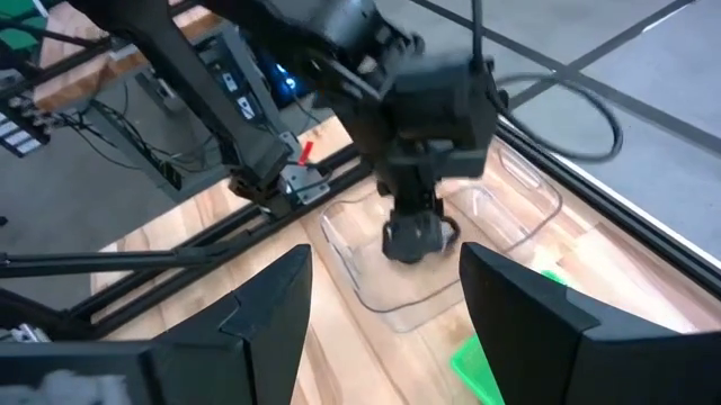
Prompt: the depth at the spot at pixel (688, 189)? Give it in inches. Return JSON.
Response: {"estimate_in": 53.6}

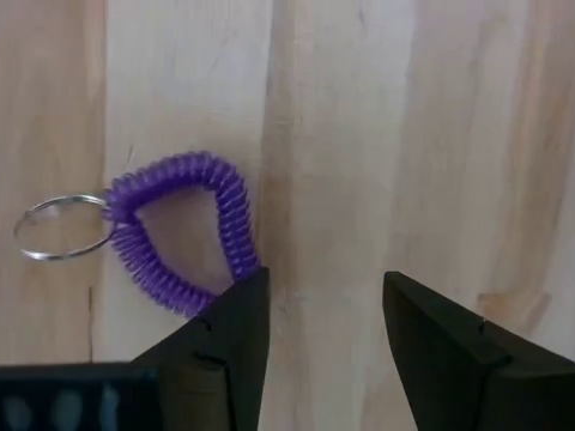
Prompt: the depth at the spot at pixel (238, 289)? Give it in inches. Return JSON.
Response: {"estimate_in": 3.5}

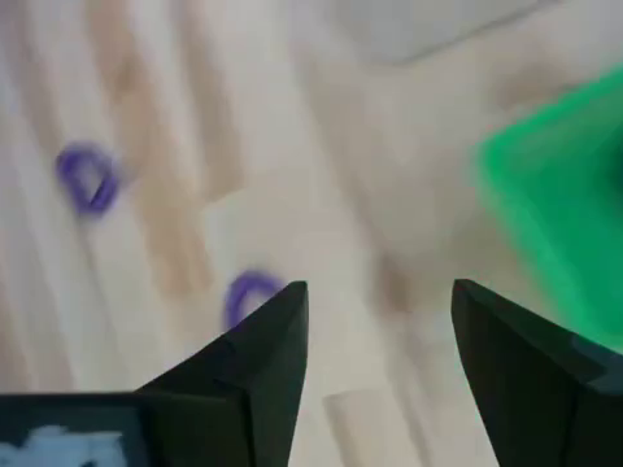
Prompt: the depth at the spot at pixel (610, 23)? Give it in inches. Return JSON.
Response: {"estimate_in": 7.1}

